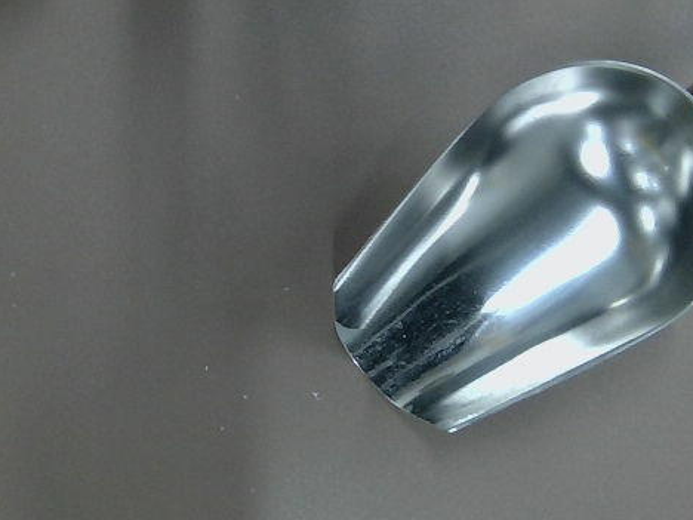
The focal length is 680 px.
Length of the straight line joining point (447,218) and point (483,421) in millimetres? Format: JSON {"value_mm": 83}
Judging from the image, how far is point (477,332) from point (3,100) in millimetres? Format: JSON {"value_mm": 205}
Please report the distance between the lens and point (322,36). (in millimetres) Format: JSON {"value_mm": 273}
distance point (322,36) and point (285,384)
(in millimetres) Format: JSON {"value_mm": 138}
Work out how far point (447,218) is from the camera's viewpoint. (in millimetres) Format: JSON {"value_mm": 254}
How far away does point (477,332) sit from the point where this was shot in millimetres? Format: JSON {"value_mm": 258}
